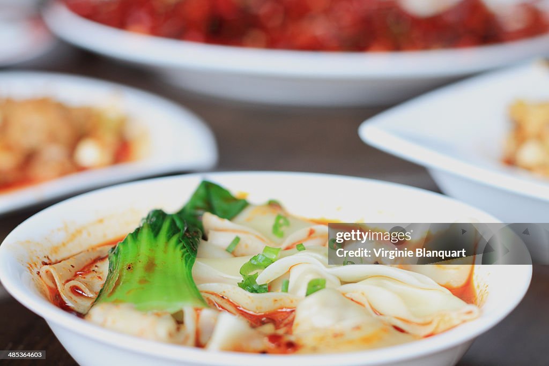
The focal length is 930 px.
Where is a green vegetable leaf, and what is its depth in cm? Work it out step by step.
Location: (154, 267)
Opposite edges: (126, 301), (187, 226)
Span in the image = √((187 - 126)² + (301 - 226)²) = 97 px
True span ≈ 3.3 cm
Distance from the camera = focal length × true span / span in the image = 930 × 3.3 / 97 = 31.6 cm
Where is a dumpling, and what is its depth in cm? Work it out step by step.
Location: (410, 304)
Opposite edges: (339, 289), (476, 316)
Span in the image = √((476 - 339)² + (316 - 289)²) = 140 px
True span ≈ 4.6 cm
Distance from the camera = focal length × true span / span in the image = 930 × 4.6 / 140 = 30.6 cm
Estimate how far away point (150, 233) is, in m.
0.332
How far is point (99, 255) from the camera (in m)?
0.349
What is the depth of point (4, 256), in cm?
30.7
